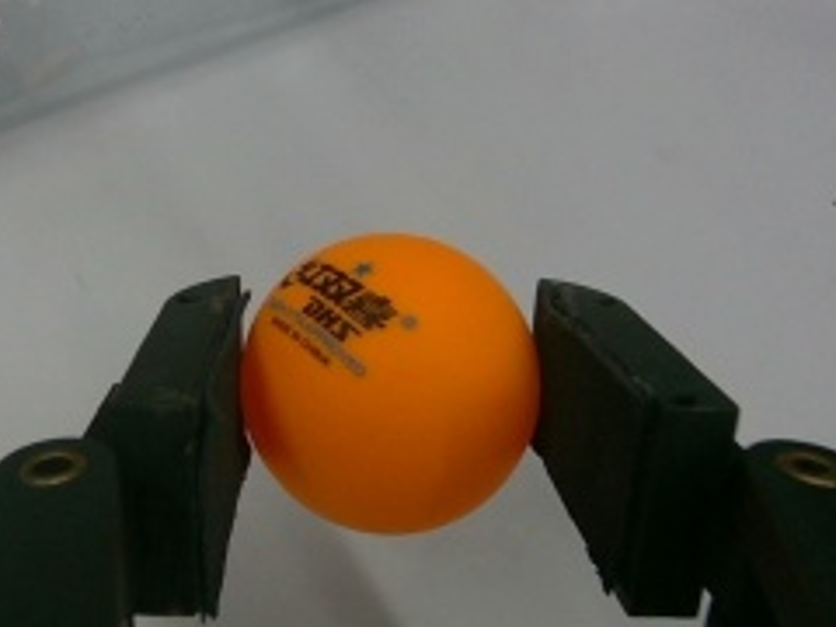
A grasp on the orange ping-pong ball requires a jaw opening of about 3.1 cm.
Seen from the camera, the orange ping-pong ball lies at a depth of 7.0 cm.
